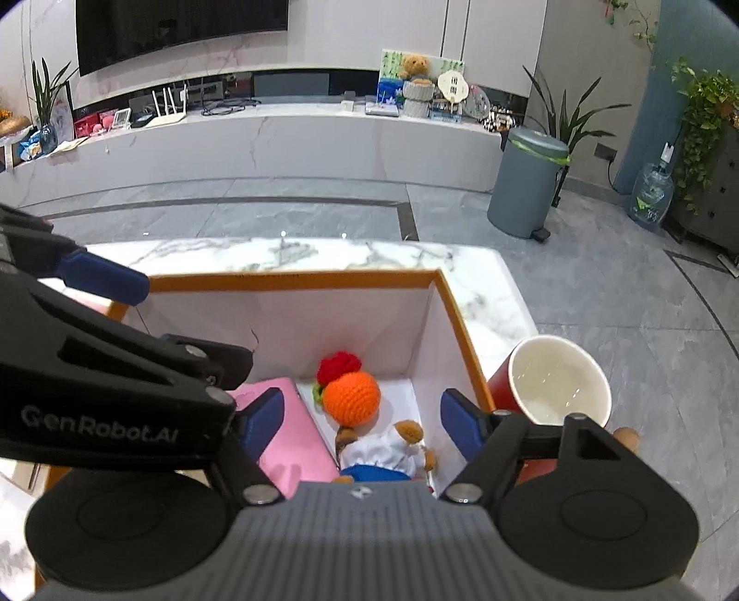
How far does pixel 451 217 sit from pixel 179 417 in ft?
4.365

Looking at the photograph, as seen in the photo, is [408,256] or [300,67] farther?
[300,67]

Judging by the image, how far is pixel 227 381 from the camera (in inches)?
4.67

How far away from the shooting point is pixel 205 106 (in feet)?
4.376

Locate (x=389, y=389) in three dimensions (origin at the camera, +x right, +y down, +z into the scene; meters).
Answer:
(0.019, 0.061, 0.274)

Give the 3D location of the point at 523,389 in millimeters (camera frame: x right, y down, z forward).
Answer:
(110, 53, 219)

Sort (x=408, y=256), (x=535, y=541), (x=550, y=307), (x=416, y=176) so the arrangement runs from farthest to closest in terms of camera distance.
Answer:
(x=416, y=176), (x=550, y=307), (x=408, y=256), (x=535, y=541)

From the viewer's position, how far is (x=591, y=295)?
1027mm

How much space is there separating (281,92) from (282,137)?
33.0 cm

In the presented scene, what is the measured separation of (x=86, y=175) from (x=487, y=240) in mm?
1993

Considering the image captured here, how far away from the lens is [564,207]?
1504 mm

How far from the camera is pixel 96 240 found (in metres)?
1.078

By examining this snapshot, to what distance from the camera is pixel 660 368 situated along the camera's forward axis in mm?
808

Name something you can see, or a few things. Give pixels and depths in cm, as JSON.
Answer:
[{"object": "box", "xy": [295, 281], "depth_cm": 20.2}, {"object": "red mug", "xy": [552, 386], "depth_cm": 21.5}, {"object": "doll", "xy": [383, 451], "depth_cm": 19.1}, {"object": "crocheted ball", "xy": [350, 398], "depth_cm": 23.0}]

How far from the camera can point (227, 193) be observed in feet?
4.327

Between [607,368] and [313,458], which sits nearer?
[313,458]

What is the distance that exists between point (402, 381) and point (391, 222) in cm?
101.1

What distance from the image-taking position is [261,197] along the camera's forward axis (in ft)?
4.253
